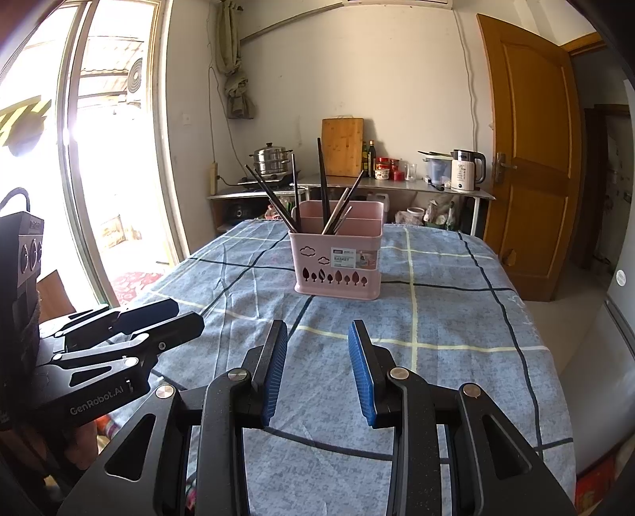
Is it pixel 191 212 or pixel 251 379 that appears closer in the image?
pixel 251 379

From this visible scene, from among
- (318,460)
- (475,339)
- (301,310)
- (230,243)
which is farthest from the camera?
(230,243)

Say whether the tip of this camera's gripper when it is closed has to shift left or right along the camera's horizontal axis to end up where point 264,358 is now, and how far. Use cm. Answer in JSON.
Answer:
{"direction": "left", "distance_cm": 2.2}

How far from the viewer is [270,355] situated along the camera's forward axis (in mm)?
94

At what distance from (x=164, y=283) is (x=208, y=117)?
1.516 m

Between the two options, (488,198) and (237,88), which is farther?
(237,88)

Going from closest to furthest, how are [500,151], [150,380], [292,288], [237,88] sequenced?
[150,380]
[292,288]
[500,151]
[237,88]

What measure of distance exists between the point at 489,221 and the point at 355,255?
135.7 centimetres

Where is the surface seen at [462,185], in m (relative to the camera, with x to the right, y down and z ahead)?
(0.805, -0.444, 1.111)

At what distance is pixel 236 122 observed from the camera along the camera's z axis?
170.1 centimetres

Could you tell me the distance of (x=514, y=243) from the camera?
1206 mm

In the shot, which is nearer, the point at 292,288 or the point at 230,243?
the point at 292,288

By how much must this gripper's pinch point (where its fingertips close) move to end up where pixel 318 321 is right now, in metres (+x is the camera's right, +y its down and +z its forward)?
(0.003, 0.044, 0.227)

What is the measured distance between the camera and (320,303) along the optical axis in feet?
1.293

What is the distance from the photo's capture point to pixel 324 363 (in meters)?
0.285

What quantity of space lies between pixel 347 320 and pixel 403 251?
0.900 feet

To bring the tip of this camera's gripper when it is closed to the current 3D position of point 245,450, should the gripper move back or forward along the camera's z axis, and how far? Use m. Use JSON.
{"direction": "forward", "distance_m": 0.053}

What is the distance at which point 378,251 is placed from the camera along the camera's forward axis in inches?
14.28

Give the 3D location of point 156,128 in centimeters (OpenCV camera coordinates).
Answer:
(-100.7, -87.3, 112.1)

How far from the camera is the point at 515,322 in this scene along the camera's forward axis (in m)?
0.286

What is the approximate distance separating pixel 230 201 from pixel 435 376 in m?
1.815

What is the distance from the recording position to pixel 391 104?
1.398 metres

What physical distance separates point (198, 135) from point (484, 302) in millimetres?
1793

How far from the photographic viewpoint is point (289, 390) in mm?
251

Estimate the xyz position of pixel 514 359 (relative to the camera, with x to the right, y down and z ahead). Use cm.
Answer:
(26.8, 12.6, 22.9)

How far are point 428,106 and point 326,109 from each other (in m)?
0.751

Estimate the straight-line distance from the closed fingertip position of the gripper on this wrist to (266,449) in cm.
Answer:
16.0
